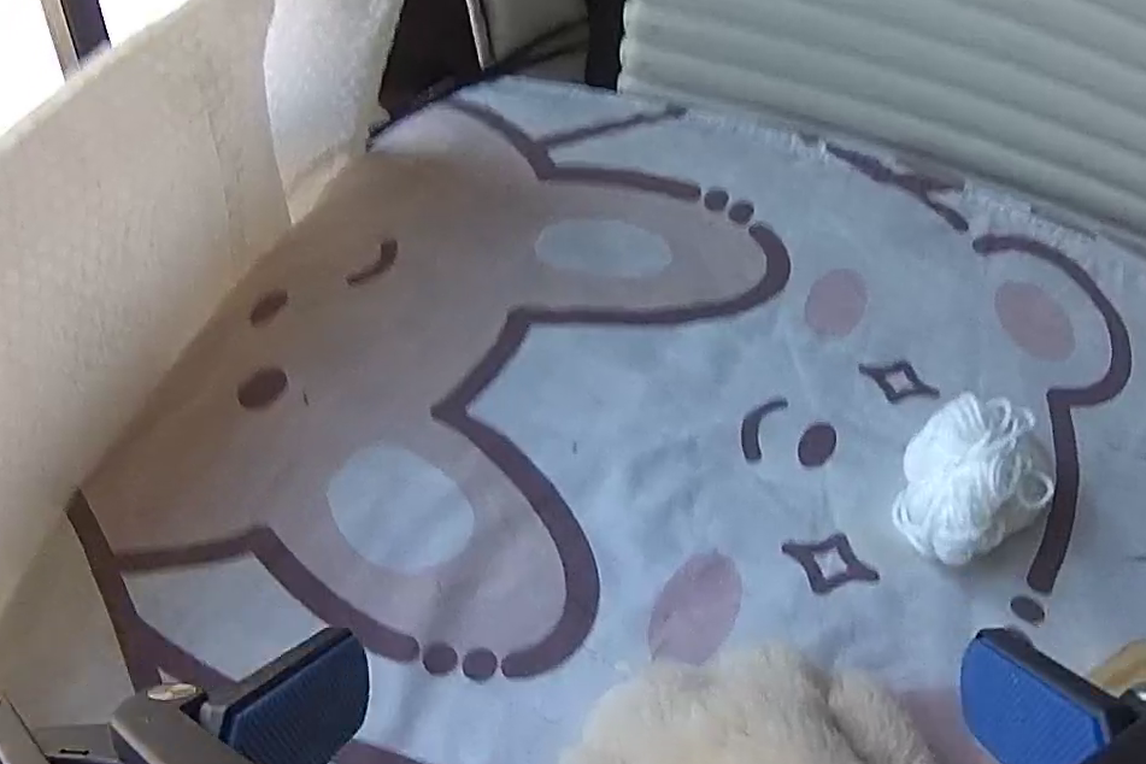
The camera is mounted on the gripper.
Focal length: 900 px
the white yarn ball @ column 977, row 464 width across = 66 mm
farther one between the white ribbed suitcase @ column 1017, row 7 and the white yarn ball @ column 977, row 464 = the white ribbed suitcase
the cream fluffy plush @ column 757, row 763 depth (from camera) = 219 mm
